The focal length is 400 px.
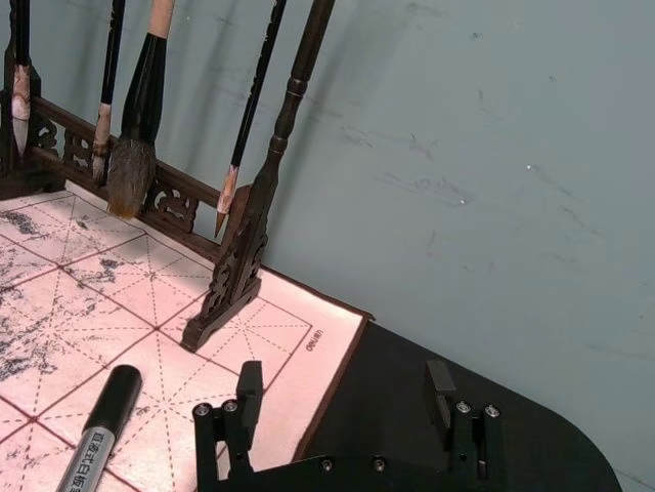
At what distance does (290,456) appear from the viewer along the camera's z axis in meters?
0.260

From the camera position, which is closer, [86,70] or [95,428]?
[95,428]

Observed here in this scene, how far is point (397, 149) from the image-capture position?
376mm

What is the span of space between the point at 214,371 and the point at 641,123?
0.386 meters

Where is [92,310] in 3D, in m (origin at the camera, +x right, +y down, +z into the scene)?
(-0.178, 0.049, 0.307)

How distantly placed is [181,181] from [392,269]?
221 mm

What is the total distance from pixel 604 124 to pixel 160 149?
427 mm

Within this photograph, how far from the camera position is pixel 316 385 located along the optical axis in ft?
1.054

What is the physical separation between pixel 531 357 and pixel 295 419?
0.261 meters

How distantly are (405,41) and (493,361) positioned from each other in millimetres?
323

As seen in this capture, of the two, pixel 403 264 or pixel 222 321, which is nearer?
pixel 222 321

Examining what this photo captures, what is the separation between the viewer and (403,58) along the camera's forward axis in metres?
0.349

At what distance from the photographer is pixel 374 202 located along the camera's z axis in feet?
1.309

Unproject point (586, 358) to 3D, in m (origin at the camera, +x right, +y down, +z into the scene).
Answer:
(0.258, 0.110, 0.393)

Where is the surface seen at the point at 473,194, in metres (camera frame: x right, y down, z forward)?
(0.137, -0.048, 0.372)

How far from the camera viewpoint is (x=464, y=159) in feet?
1.194

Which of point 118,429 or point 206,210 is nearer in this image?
point 118,429

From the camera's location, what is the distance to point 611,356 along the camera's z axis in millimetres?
386

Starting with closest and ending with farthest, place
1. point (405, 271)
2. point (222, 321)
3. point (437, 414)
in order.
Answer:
point (437, 414)
point (222, 321)
point (405, 271)

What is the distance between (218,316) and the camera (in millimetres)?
321

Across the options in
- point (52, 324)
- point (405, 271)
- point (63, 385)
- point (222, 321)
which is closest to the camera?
point (63, 385)

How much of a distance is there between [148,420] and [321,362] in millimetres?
145

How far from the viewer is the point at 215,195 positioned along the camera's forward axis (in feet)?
1.019
